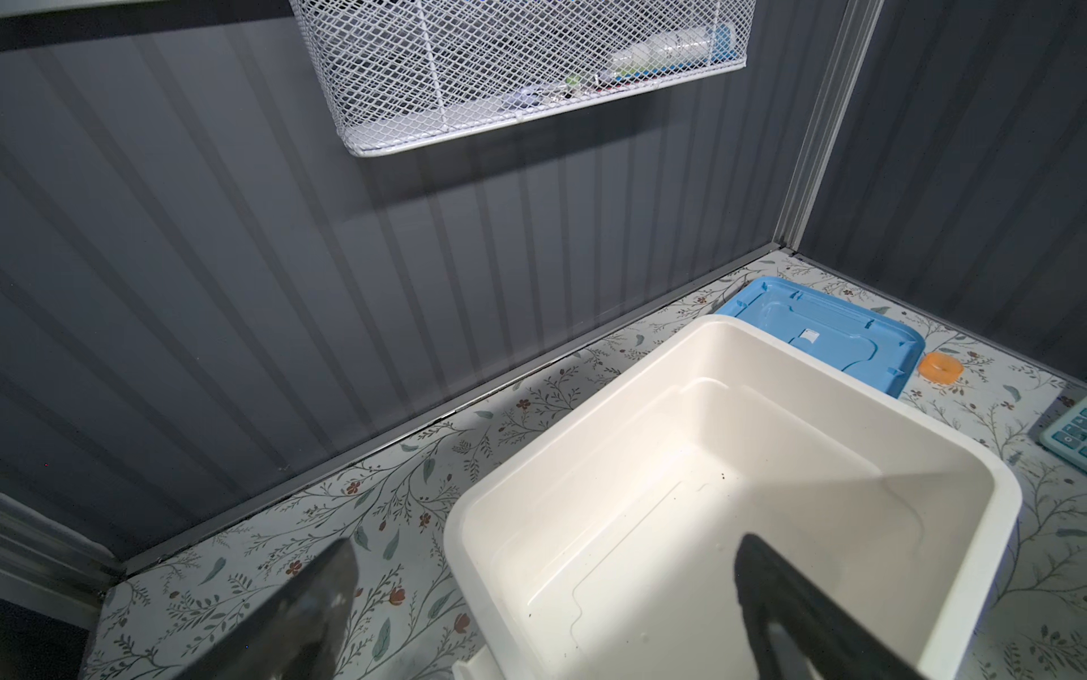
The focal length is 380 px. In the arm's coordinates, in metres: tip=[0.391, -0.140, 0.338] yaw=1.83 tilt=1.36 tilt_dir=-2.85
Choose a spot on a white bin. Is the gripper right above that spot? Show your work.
White bin: at (730, 440)
Where the gripper would land: below the image
Error right in the image ≈ 0.182 m
Error up in the image ≈ 0.224 m
Image right, in the arm's axes = (cos(yaw), sin(yaw)) = (cos(1.83), sin(1.83)) = (-0.256, 0.967)
Image up, in the arm's axes = (-sin(yaw), cos(yaw)) = (-0.967, -0.256)
Move = error right * image right + error up * image up = 0.182 * (-0.256, 0.967) + 0.224 * (-0.967, -0.256) = (-0.263, 0.119) m
New position = tip + move = (0.391, -0.140) + (-0.263, 0.119) = (0.128, -0.021) m
Length of the move = sqrt((-0.263)^2 + 0.119^2) = 0.289 m
Lined up (within 0.02 m)? 0.289 >= 0.02, so no
